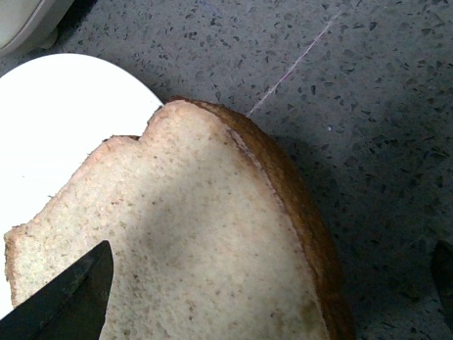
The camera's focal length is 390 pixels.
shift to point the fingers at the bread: left by 0.01 meters / down by 0.01 meters
